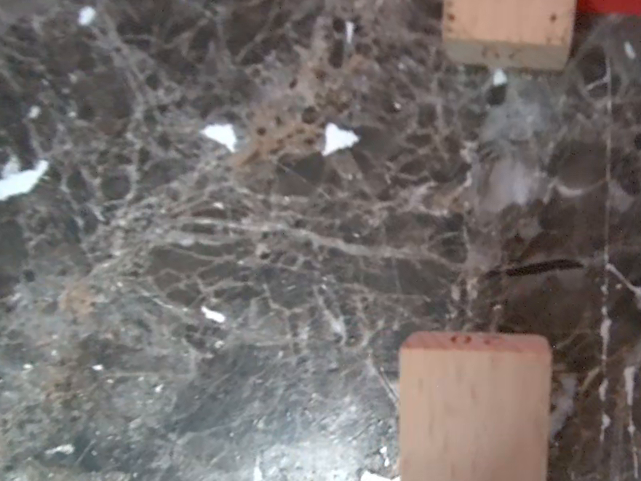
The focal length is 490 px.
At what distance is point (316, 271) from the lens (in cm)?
12.3

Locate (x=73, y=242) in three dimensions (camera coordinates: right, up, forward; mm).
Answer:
(-58, -2, 146)

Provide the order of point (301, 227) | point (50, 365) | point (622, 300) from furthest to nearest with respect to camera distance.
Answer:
1. point (50, 365)
2. point (301, 227)
3. point (622, 300)

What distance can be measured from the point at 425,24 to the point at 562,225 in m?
0.051

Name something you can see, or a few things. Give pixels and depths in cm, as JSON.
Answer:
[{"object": "held tan block", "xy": [475, 441], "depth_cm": 7.2}]

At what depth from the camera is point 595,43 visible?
9.9cm

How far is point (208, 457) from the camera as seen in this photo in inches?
5.27

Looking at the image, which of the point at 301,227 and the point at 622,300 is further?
the point at 301,227

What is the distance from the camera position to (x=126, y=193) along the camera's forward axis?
0.140 meters

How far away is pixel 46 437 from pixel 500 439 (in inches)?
5.04

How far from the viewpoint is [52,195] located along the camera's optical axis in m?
0.147

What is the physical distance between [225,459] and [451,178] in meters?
0.088

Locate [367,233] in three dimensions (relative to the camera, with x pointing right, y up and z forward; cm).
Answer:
(1.2, 0.1, 11.8)

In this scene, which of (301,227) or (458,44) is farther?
(301,227)

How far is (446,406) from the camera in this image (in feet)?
0.243

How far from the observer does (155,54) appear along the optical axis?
137 mm

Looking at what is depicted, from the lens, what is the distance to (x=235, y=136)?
130 millimetres

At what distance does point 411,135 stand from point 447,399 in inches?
2.39
